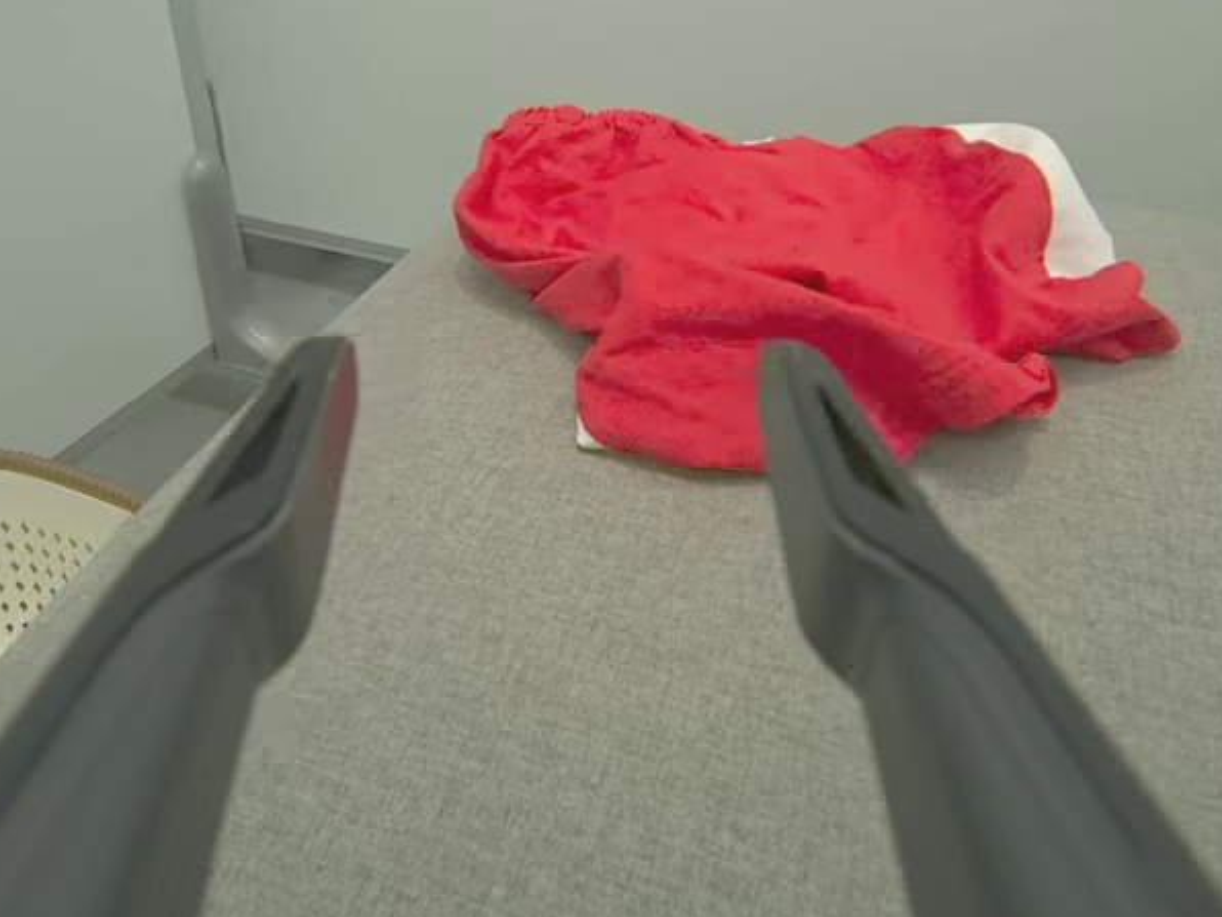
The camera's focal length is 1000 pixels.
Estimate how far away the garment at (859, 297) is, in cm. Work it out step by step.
Real size ≈ 22.0 cm
Edge pixels: (509, 281), (1159, 312)
Apparent size = √((1159 - 509)² + (312 - 281)²) = 651 px
Depth = focal length · real size / apparent size = 1000 · 22.0 / 651 = 33.8 cm
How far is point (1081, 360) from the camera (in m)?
0.340
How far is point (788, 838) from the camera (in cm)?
21.1
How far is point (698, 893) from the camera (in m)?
0.204
